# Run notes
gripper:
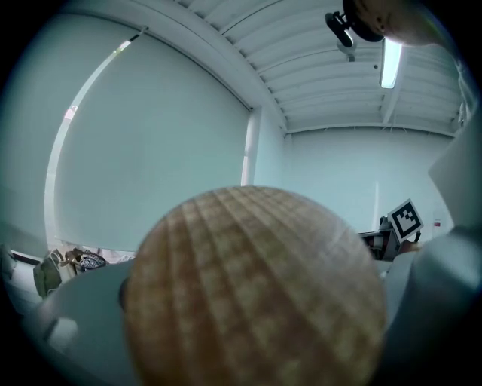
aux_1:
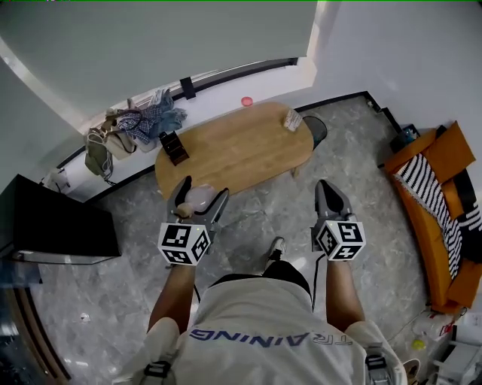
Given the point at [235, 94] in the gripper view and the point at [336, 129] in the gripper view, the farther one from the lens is the point at [336, 129] in the gripper view.
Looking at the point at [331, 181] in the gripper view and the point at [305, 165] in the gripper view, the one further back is the point at [305, 165] in the gripper view.
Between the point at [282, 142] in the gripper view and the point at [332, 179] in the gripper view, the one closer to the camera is the point at [332, 179] in the gripper view.
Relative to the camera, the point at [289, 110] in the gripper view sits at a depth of 1.75 m.
